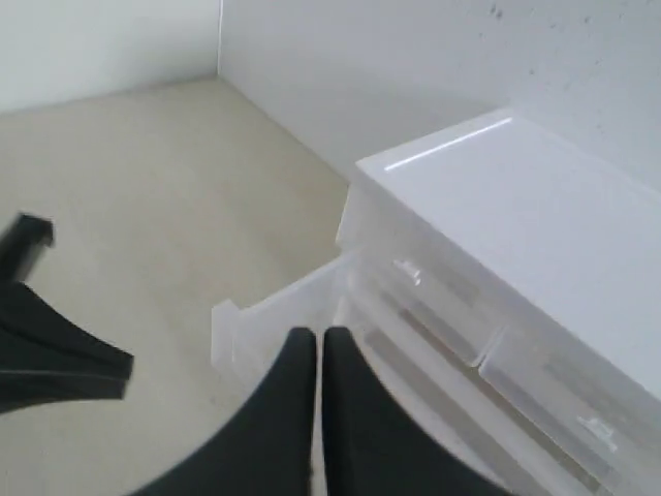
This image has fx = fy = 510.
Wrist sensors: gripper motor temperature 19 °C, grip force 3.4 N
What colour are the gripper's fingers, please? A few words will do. Black
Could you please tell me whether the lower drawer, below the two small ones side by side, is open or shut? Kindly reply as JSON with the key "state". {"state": "open"}
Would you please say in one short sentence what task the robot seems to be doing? The robot seems to be working with a small drawer unit, perhaps opening or closing one of its drawers.
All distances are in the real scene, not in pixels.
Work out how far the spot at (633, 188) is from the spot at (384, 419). Straight line: 54.1 centimetres.
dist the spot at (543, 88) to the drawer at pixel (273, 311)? My estimate is 37.4 centimetres.
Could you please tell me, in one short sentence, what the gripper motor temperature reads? The gripper motor temperature reads 19 °C.
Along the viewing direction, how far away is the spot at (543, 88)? Somewhere near 55.4 centimetres.
